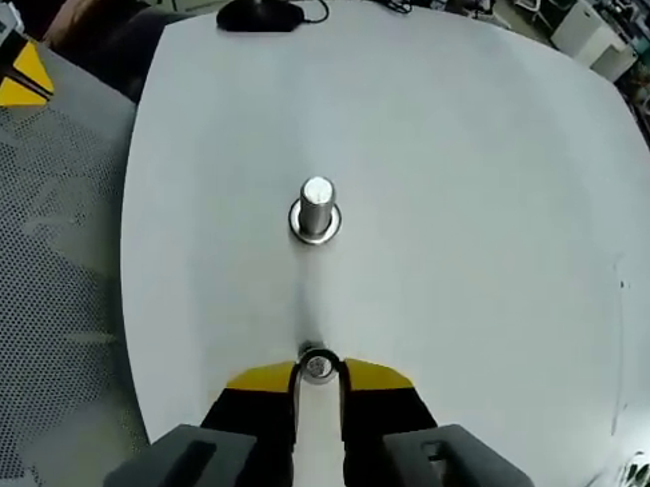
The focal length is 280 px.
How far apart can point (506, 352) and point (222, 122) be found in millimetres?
329

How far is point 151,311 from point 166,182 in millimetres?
109

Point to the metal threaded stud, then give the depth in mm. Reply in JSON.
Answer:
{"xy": [316, 204], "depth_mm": 147}

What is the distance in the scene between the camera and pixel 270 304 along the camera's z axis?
194 mm

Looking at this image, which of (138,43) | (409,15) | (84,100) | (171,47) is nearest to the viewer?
(84,100)

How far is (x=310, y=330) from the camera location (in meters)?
0.192

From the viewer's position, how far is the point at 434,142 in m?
0.241

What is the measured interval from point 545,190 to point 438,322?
0.682 feet

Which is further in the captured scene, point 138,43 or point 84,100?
point 138,43

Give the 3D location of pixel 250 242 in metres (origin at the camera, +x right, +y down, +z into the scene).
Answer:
(-0.055, -0.001, 0.203)

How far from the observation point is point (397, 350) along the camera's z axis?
193 mm

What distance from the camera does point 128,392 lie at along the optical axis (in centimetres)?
17.4

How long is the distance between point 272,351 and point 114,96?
0.956ft

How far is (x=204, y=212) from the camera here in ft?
0.673

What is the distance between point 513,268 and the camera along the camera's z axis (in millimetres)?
218

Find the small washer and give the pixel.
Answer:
[319, 364]

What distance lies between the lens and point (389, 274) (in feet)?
0.678

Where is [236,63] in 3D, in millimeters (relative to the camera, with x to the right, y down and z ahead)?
(-92, -195, 249)

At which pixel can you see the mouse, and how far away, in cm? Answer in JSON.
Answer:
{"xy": [259, 11], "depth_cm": 24.6}

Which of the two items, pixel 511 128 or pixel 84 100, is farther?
pixel 511 128
